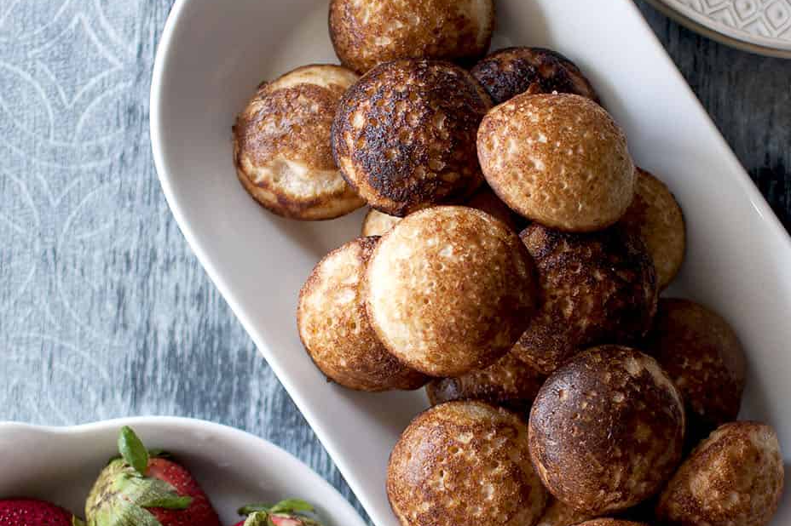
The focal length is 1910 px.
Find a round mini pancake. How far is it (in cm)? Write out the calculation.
Pixel: (450, 290)
Endpoints: (383, 341), (516, 238)
Size in pixels = sqrt((516 - 383)**2 + (341 - 238)**2) = 168 px
Physical size ~ 5.0 cm
Distance from the camera = focal length * physical size / size in pixels = 1910 * 5.0 / 168 = 56.8 cm
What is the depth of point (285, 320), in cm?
61.6
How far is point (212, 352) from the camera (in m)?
0.658
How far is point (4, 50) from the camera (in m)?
0.665
